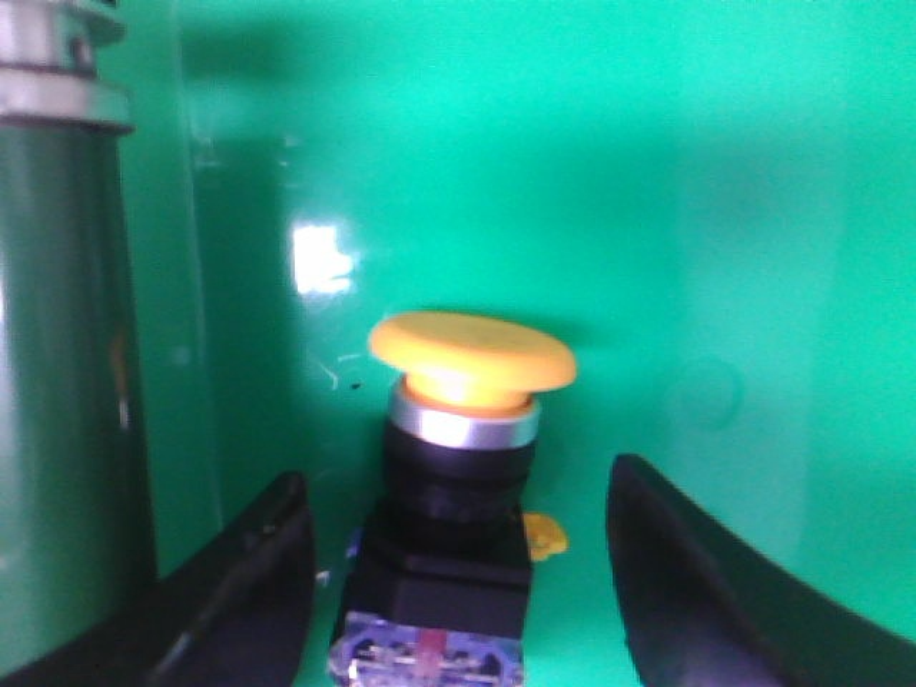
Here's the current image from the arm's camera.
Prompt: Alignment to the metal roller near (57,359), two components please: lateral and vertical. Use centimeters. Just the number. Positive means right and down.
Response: -5.0, -3.7

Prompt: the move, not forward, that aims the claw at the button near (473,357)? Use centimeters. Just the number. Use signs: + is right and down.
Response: +0.0, -2.4

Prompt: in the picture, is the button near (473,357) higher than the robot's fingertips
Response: yes

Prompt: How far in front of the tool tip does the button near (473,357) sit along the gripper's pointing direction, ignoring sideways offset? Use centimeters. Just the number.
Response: 1.3

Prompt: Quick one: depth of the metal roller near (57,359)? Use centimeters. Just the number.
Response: 8.4

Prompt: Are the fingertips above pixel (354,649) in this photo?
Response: yes

